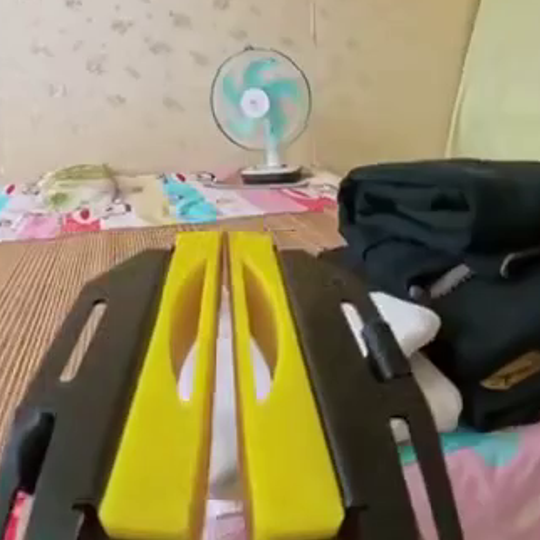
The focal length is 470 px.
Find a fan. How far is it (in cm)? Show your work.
Location: (257, 99)
Opposite edges: (213, 115), (309, 115)
Size in pixels = 309 − 213 = 96 px
True size ≈ 37.3 cm
Distance = focal length × true size ÷ size in pixels = 470 × 37.3 ÷ 96 = 182.6 cm
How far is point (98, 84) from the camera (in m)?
1.885
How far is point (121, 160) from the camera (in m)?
1.990
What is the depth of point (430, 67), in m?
2.014
